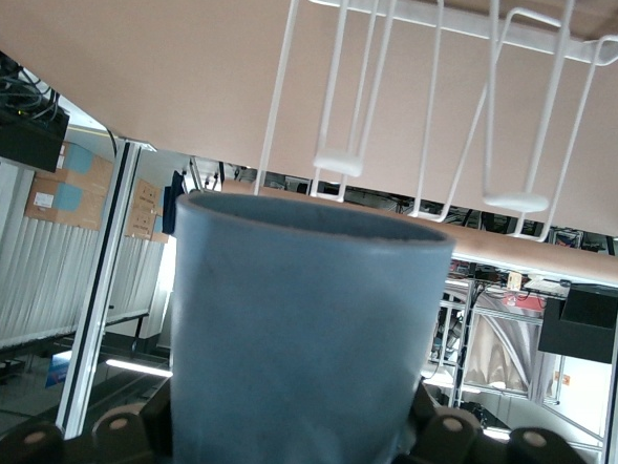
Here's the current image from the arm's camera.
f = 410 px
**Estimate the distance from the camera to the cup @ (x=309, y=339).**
around 8.3 centimeters

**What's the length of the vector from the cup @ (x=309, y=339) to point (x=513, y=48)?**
around 33.0 centimeters

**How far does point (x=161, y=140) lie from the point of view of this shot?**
around 82.5 centimeters

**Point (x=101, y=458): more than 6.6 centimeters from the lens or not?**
yes

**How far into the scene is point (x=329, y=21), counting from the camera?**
around 33.2 centimeters

